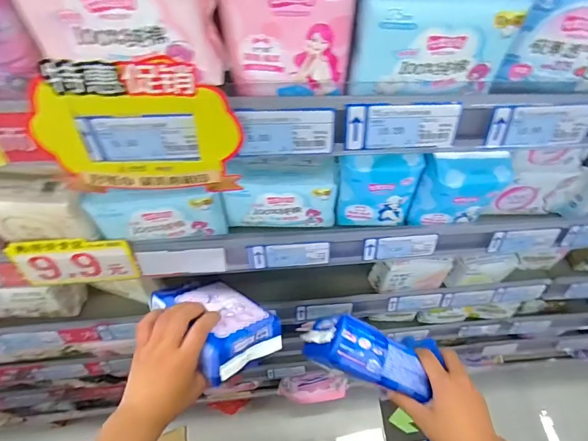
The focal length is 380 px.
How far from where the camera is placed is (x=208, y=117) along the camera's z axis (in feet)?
0.941

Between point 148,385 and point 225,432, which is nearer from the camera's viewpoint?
point 148,385

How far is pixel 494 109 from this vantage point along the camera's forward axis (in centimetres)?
30.4

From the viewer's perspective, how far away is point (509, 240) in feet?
1.596

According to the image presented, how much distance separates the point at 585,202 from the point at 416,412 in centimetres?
34.4

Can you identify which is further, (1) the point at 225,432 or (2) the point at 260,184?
(1) the point at 225,432

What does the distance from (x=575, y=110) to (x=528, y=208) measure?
0.673 feet

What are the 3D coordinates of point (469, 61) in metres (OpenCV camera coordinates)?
(0.128, -0.115, 0.268)

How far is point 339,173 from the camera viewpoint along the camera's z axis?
42.7cm

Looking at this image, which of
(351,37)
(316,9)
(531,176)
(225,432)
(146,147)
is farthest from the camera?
(225,432)

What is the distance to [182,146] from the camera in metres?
0.306

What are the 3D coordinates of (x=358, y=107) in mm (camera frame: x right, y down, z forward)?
(51, -87, 295)

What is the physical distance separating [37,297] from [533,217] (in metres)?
0.693

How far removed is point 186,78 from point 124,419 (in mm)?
322

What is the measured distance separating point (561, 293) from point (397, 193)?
492mm

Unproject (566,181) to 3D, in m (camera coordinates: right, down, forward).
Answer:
(0.338, -0.048, 0.444)

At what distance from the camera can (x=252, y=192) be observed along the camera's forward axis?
0.423m

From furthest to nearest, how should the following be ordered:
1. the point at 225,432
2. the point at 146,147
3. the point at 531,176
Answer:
the point at 225,432 > the point at 531,176 > the point at 146,147

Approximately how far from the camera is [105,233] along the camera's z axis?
1.421 ft

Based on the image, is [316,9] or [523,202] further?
[523,202]

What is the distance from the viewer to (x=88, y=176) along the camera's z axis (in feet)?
1.038

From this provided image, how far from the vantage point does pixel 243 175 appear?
1.357 ft

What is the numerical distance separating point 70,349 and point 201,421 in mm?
558
